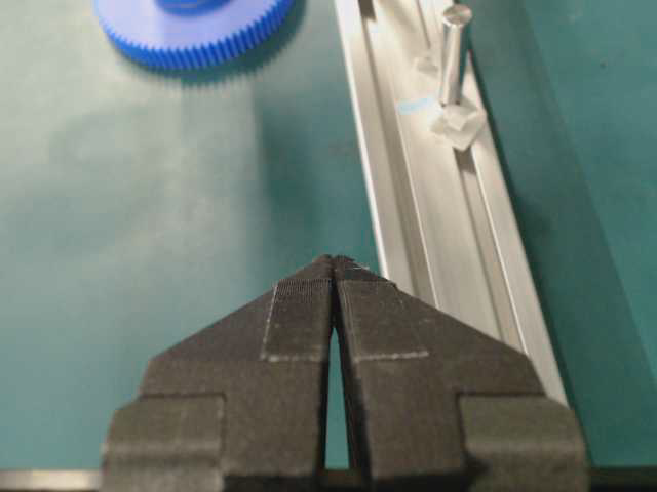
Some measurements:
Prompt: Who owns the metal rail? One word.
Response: Unknown

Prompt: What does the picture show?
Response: It shows a dark gripper above a green surface with a blue gear and a grooved metal rail holding an upright metal pin.

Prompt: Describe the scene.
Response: A dark two-fingered gripper reaches in from the bottom over a green surface. A silver metal rail runs down the right side, with an upright metal pin and some pale tape-like material on it. Part of a blue toothed wheel is visible at the top left.

Prompt: Using depth, how far is the shaft seen at column 452, row 51 from the point at column 112, row 79? Round it. Tell me briefly.
Response: Close to 0.20 m.

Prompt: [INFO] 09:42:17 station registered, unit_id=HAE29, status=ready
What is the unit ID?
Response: The unit ID is HAE29.

